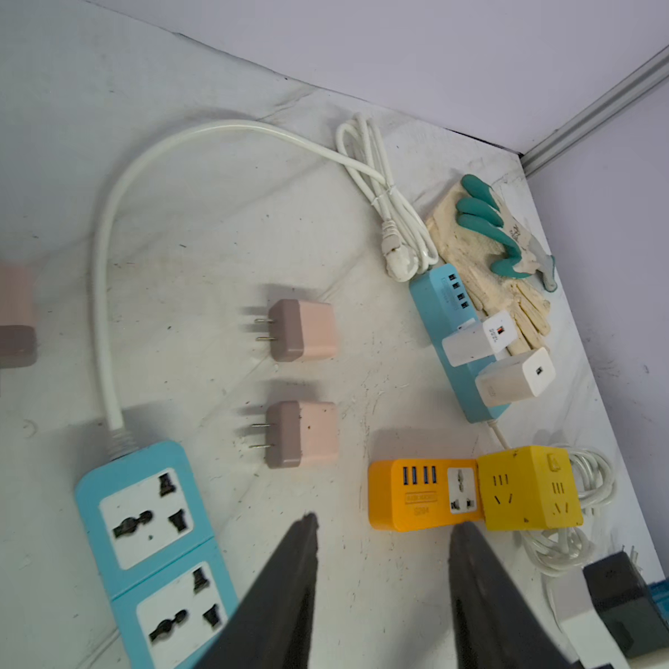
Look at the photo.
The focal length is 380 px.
Which way is the yellow adapter @ (529, 498), left or right of the gripper jaws? Use a full sentence.
In this image, the yellow adapter @ (529, 498) sits on the gripper's right.
How far to go forward till I'm level with the yellow adapter @ (529, 498)? Use a full sentence.
To be level with the yellow adapter @ (529, 498), the gripper must still advance 15.0 cm.
